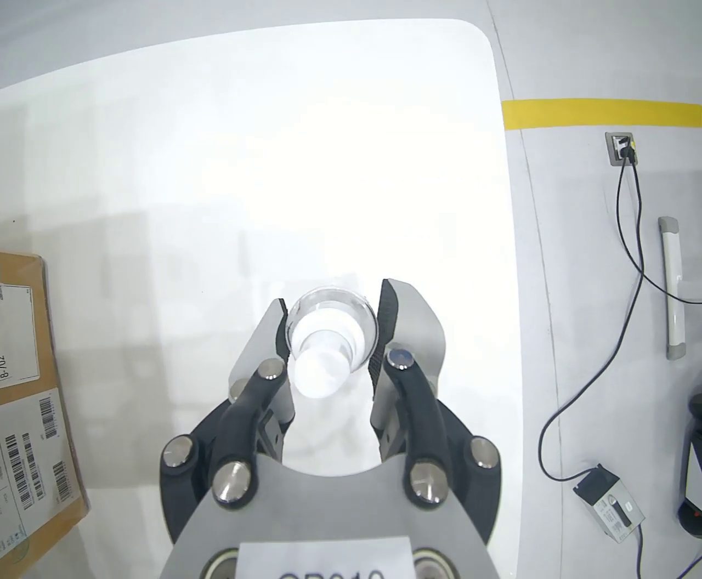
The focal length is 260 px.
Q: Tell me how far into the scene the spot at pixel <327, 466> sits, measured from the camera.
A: 8.5 in
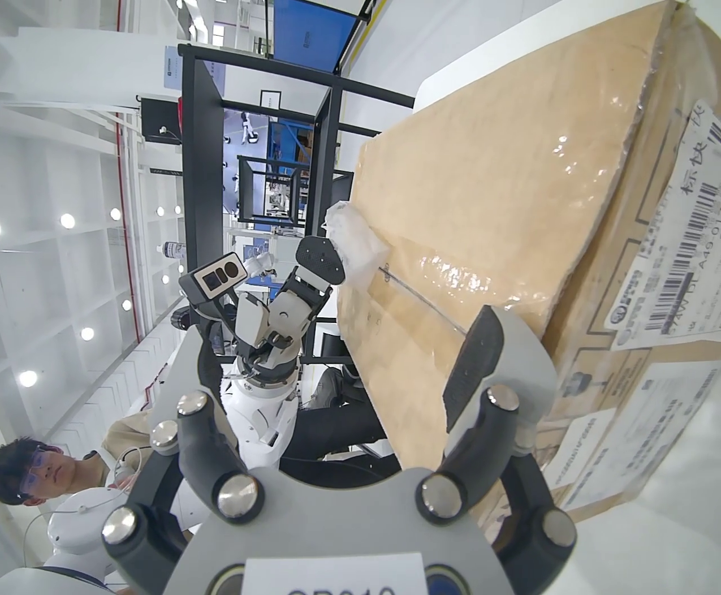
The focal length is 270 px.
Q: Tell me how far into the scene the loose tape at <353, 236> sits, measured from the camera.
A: 10.4 in
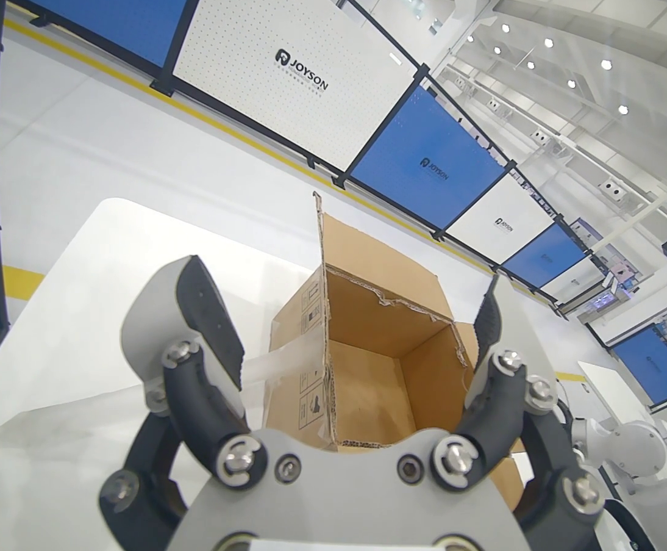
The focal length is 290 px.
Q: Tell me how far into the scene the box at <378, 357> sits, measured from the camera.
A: 23.9 in
